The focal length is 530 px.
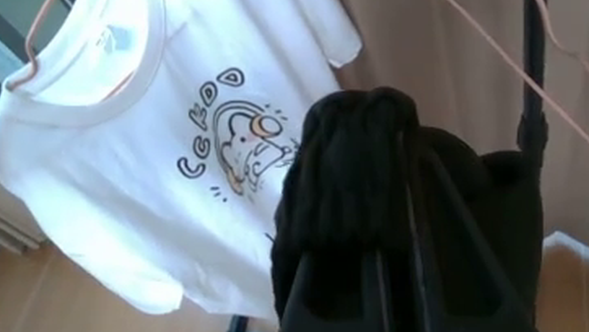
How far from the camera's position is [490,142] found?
38.61 inches

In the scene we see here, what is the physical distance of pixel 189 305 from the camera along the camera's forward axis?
160.7 cm

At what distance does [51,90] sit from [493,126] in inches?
28.03

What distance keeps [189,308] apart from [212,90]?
105.1cm

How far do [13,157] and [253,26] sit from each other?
30.4 centimetres

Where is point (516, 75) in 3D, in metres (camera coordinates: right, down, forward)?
(0.341, -0.139, 0.789)

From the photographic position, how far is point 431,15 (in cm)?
74.5

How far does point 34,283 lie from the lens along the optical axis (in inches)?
73.33

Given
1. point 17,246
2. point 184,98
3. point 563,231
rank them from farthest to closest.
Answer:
point 17,246 > point 563,231 > point 184,98

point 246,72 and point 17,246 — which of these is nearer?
point 246,72

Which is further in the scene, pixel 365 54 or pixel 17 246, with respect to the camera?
pixel 17 246

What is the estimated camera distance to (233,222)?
813 millimetres

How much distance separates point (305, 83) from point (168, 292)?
1.171 ft

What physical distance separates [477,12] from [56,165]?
563 millimetres

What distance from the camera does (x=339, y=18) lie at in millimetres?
738

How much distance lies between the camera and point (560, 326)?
3.951ft

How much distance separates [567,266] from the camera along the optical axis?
1.282 m

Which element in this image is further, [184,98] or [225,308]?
[225,308]

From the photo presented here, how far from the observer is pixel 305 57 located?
2.457ft

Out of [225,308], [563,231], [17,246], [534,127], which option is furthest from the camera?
[17,246]

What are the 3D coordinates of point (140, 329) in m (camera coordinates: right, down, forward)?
(-0.455, 0.488, 1.615)

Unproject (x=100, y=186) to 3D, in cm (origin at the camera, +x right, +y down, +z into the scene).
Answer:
(-21.9, 2.3, 62.0)

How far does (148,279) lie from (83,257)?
0.092 metres
